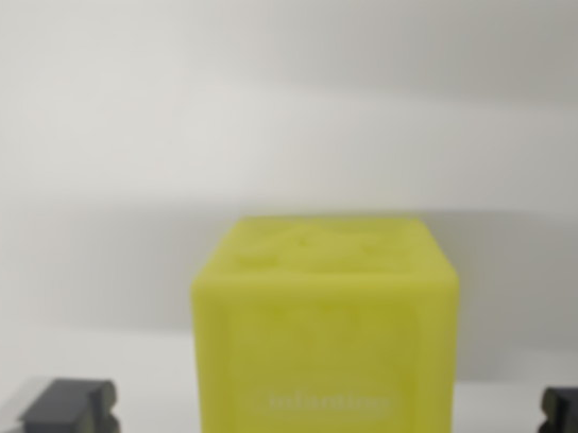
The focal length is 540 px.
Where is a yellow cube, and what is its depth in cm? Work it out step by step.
Pixel: (326, 315)
Opposite edges: (198, 363), (454, 363)
Apparent size = 454 − 198 = 256 px
Actual size ≈ 5.2 cm
Distance from the camera = focal length × actual size / apparent size = 540 × 5.2 / 256 = 11.0 cm
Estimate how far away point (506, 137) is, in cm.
14.9
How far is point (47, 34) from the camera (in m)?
0.144
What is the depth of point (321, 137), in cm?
14.9
